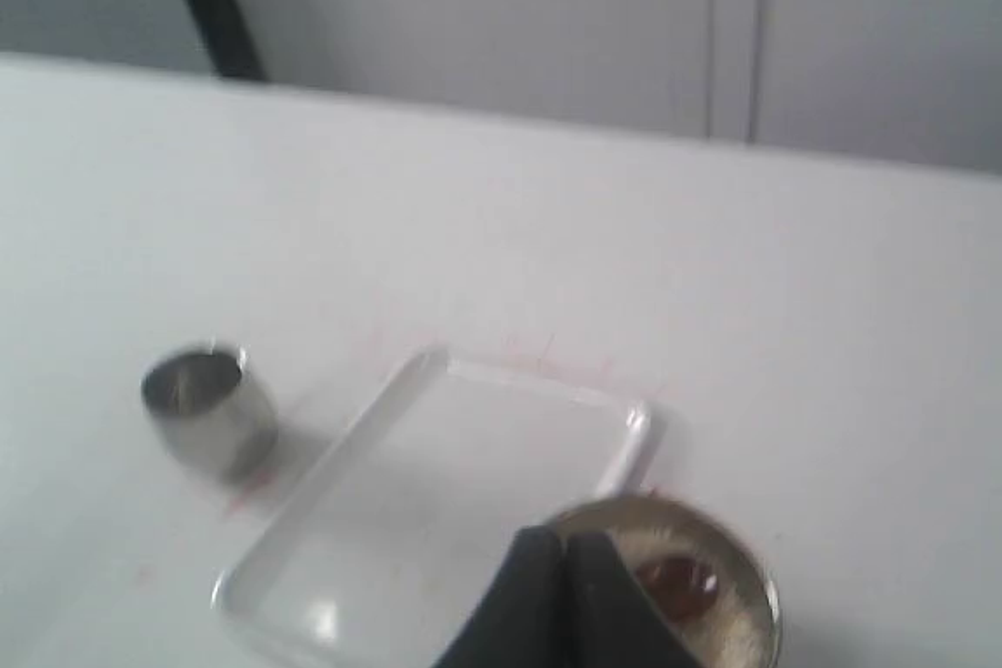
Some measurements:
Quick one: the bowl or the tray, which is farther out from the camera?
A) the bowl B) the tray
-> B) the tray
With the gripper opened to 6 inches, will the cup fit between the fingers?
A) Yes B) No
-> A) Yes
Taking depth into account, what's the distance between the cup @ (211, 406) and the bowl @ (752, 595)?
A) 28.0 inches B) 3.4 inches C) 13.9 inches D) 6.9 inches
-> C) 13.9 inches
Give me the depth of the cup.
A) 21.8 inches B) 10.0 inches
-> A) 21.8 inches
